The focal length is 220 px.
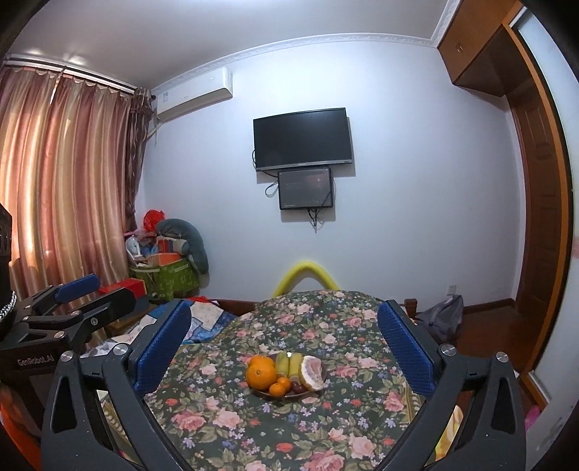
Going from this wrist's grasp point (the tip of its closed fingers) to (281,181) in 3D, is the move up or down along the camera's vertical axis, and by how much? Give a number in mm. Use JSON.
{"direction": "up", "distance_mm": 469}

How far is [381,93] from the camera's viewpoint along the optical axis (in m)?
1.376

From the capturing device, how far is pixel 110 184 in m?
1.518

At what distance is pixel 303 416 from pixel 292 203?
1.416m

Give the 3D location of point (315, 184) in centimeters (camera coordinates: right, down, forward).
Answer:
(23.1, -39.9, 155.5)

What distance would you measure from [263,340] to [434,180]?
1.623 m

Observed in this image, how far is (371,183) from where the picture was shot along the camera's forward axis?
5.001 feet

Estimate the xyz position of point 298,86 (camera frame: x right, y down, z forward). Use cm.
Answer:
(12.7, -126.5, 153.3)

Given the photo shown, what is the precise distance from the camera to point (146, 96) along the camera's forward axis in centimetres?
173.5

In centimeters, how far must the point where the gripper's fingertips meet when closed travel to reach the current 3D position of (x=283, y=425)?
36.9

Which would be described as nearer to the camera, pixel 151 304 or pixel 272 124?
pixel 151 304

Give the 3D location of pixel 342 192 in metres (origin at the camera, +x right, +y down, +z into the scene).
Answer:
(0.437, -0.351, 1.590)

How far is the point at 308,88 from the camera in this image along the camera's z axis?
59.79 inches

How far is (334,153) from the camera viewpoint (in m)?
1.495

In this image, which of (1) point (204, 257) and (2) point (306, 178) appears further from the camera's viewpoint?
(1) point (204, 257)

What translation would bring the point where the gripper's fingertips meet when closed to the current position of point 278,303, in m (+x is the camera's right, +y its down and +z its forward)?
(-0.021, 0.228, 0.780)

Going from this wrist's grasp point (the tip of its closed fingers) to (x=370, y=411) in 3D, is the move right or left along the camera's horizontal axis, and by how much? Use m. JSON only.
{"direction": "right", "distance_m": 0.178}

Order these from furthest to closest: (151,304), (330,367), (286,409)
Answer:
(151,304), (330,367), (286,409)

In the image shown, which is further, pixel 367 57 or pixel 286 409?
pixel 367 57

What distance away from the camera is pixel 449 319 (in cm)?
116.6

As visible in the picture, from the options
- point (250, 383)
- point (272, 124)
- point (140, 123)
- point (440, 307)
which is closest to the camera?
point (250, 383)

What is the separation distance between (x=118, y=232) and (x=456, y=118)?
3.079 metres

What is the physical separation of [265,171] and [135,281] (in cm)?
123.5

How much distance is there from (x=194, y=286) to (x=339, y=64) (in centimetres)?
234.2

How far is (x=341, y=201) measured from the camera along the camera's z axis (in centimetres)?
160.3

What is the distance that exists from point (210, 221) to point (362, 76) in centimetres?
181.3

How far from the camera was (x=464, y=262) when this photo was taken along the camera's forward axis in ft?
4.614
